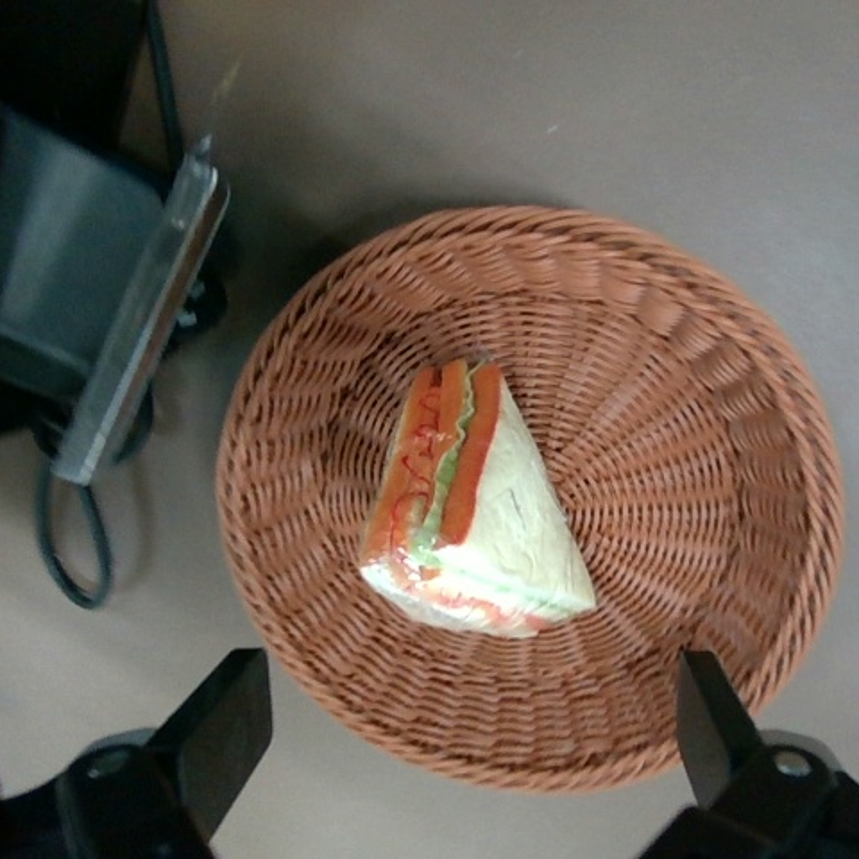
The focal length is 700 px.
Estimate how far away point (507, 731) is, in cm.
37.9
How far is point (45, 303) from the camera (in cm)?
31.2
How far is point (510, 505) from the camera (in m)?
0.28
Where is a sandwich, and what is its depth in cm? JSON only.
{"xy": [473, 510], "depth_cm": 25.5}
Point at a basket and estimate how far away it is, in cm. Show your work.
Location: (705, 450)
Opposite edges: (277, 656), (782, 337)
Size in pixels = sqrt((782 - 277)^2 + (656 - 337)^2) = 597 px
True size ≈ 29.2 cm
Distance from the camera = focal length * true size / size in pixels = 700 * 29.2 / 597 = 34.2 cm
